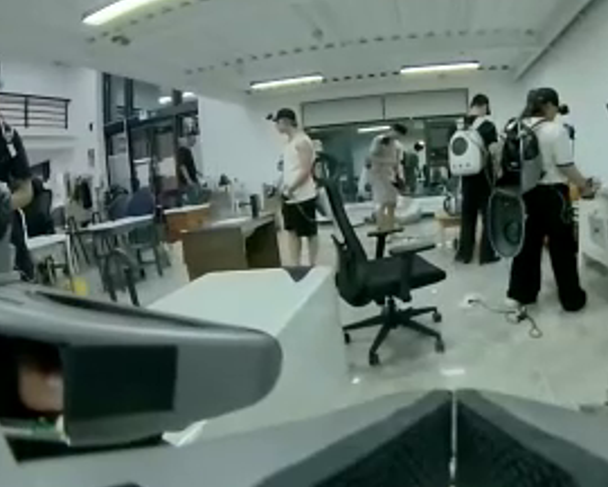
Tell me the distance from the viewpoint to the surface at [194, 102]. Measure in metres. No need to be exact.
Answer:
5.27 m.
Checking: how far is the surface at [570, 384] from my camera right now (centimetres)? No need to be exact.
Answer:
113 cm.
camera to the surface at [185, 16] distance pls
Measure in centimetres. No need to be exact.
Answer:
331 cm.
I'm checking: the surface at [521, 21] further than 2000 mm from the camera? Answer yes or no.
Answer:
Yes.
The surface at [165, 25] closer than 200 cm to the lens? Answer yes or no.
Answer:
No.
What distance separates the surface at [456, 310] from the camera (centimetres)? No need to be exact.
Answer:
217 cm.
